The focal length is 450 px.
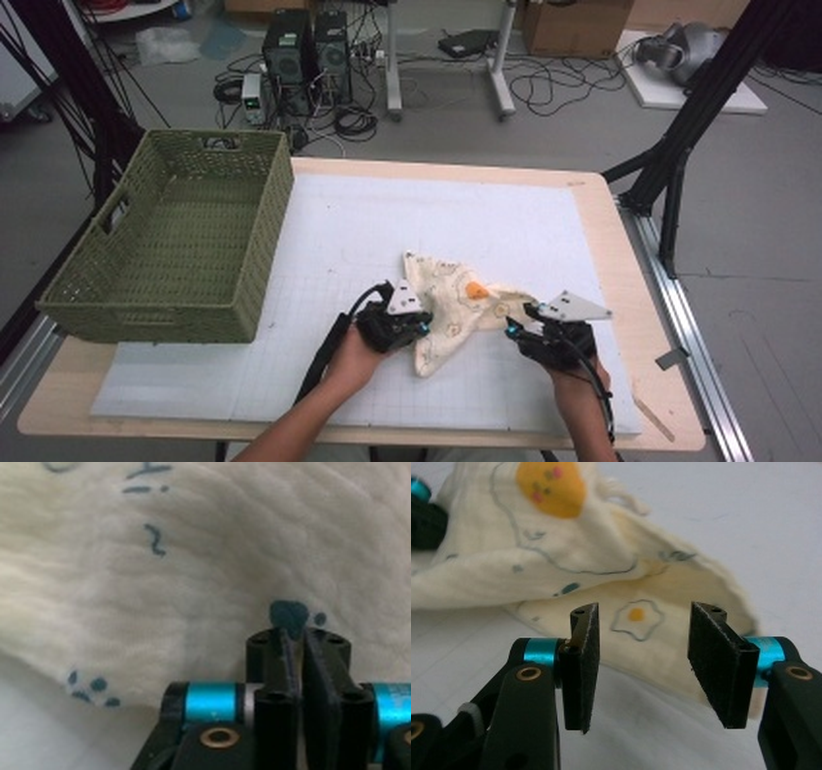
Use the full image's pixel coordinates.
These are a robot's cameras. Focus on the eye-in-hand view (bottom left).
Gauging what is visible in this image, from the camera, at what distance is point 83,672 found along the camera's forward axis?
0.331 feet

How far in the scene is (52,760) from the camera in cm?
11.4

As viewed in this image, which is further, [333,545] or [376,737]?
[333,545]

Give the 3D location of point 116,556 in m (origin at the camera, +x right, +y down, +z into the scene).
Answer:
(-0.021, -0.014, 0.111)

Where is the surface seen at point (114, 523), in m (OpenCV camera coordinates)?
(-0.022, -0.022, 0.113)

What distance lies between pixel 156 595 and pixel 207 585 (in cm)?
1.2

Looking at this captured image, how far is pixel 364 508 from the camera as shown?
122 millimetres

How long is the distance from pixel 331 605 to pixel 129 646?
50 mm

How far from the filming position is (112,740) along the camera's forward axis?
10.8 centimetres

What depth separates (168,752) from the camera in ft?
0.238

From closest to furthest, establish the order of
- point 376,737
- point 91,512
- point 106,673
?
point 376,737 → point 106,673 → point 91,512

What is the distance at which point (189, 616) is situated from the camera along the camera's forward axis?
0.349 ft

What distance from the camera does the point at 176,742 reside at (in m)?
0.076

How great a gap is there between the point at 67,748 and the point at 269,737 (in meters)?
0.063

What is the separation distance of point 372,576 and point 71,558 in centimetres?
8.2

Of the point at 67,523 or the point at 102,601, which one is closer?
the point at 102,601

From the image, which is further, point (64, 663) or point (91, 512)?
point (91, 512)

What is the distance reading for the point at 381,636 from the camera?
0.355ft

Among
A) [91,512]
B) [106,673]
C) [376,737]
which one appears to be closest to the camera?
[376,737]

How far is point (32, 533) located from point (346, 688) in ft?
0.349

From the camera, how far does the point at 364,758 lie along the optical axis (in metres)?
0.073

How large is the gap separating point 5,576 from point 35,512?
2.6 cm

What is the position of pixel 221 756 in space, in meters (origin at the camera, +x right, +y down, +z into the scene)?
(0.002, 0.021, 0.065)
